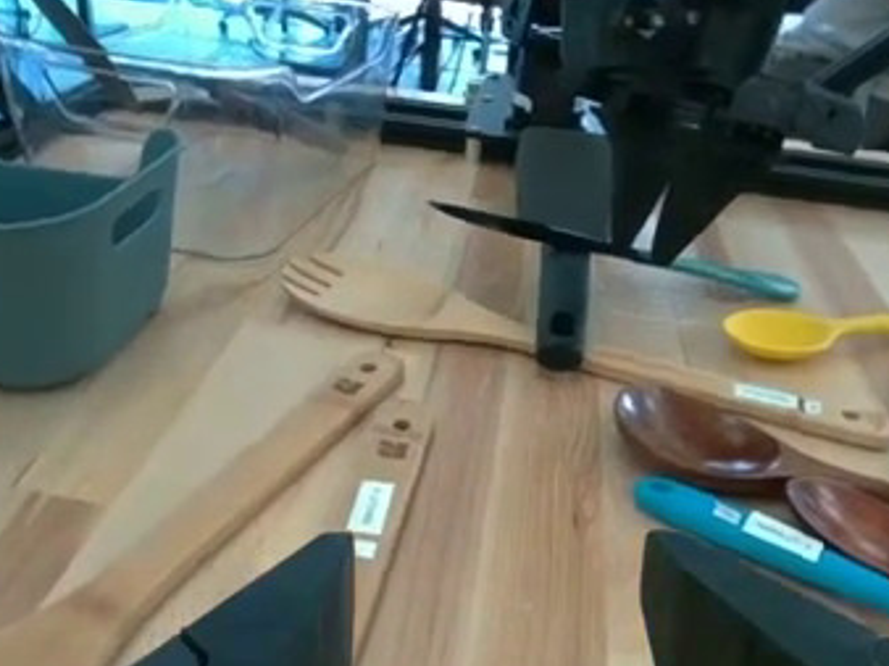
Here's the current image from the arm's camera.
**Question:** Given that the pale wooden spoon at (380, 298) won't move, must the pale wooden handle at (853, 425) go left or right to reach it?
1. left
2. right
**Answer:** 1

**Question:** If the robot picked up the pale wooden handle at (853, 425), which way would it have to carry it in the image to reach the pale wooden spoon at (380, 298), down or up?
1. down
2. up
**Answer:** 2

